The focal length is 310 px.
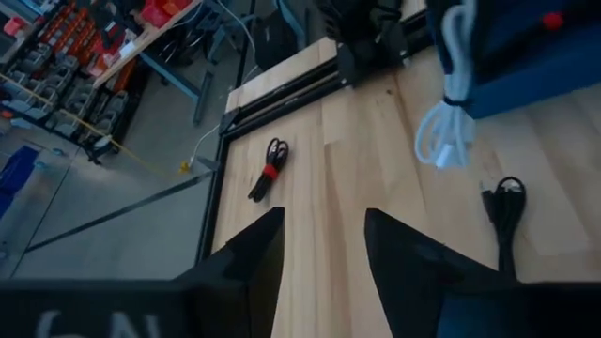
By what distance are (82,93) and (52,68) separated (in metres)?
0.392

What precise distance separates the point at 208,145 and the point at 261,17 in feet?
4.484

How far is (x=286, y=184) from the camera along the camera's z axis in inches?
21.08

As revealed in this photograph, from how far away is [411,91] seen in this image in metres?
0.475

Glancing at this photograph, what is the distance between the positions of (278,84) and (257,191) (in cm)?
28.5

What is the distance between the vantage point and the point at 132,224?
2.611m

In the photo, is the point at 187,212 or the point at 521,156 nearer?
the point at 521,156

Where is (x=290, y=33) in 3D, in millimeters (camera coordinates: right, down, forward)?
(-92, -1076, 2354)

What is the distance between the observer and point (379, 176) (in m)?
0.437

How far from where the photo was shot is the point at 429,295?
6.5 cm

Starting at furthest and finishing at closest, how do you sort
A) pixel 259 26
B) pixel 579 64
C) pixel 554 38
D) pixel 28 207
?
pixel 28 207 → pixel 259 26 → pixel 554 38 → pixel 579 64

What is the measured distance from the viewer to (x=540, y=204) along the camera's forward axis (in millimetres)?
310

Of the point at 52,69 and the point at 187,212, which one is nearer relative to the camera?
the point at 187,212

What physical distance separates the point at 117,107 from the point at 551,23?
4512 mm

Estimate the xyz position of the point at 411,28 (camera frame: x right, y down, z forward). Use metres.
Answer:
(0.184, -0.241, 0.509)

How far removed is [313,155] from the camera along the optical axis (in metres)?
0.532

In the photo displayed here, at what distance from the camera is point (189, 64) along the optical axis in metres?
3.690
